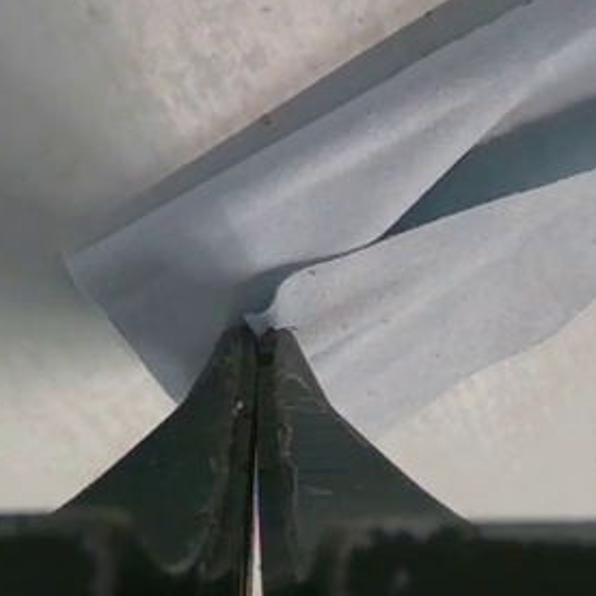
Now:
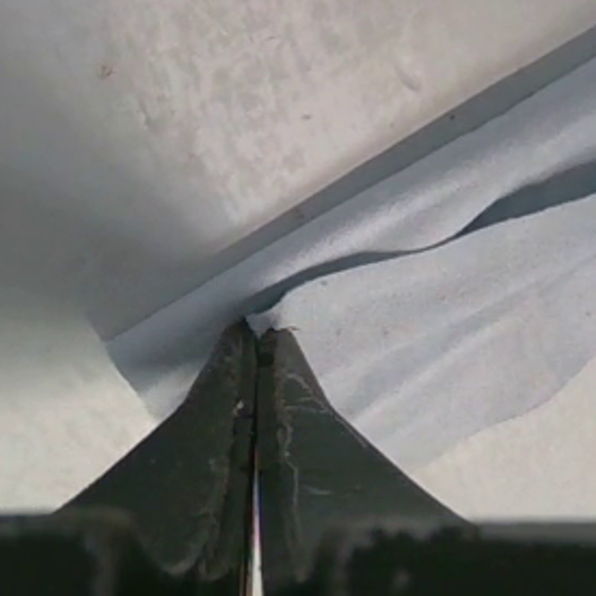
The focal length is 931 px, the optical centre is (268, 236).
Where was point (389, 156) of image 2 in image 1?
[362, 56]
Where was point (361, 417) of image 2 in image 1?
[351, 351]
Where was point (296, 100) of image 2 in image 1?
out of view
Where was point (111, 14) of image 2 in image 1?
out of view
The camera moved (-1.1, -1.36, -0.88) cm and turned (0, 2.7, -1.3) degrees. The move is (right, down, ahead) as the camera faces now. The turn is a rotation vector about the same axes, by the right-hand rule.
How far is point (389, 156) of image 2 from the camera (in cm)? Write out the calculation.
In image 1: (362, 56)
Lens distortion: small
Without the rotation = (362, 56) rotated by (0, -2.7, 1.3) degrees = (322, 58)
Parallax in y = 58 - 156 = -98 px
Pixels from centre = 58 - 236 = -178 px
Depth = (focal length × move down - pixels from centre × move ahead) / parallax = (931 × (-1.36) - (-178) × (-0.88)) / (-98) = (-1266.16 - 156.64) / (-98) = -1422.8 / (-98) = 14.5 cm
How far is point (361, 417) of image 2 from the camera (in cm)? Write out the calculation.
In image 1: (351, 351)
Lens distortion: small
Without the rotation = (351, 351) rotated by (0, -2.7, 1.3) degrees = (304, 352)
Parallax in y = 352 - 417 = -65 px
Pixels from centre = 352 - 236 = 116 px
Depth = (focal length × move down - pixels from centre × move ahead) / parallax = (931 × (-1.36) - 116 × (-0.88)) / (-65) = (-1266.16 - (-102.08)) / (-65) = -1164.08 / (-65) = 17.9 cm
